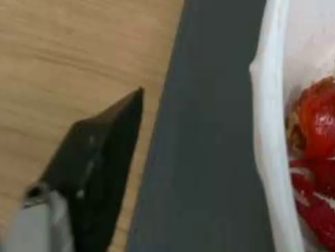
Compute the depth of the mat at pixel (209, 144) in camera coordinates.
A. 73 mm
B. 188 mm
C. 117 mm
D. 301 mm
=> B.
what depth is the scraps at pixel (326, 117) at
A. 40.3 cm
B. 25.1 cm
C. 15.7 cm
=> C.
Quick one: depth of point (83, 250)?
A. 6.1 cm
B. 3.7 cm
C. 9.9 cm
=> C.
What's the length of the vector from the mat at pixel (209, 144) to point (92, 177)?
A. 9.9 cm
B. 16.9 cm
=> A.
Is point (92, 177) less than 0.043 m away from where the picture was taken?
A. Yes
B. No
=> B.
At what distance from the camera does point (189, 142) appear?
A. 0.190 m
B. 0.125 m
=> A.
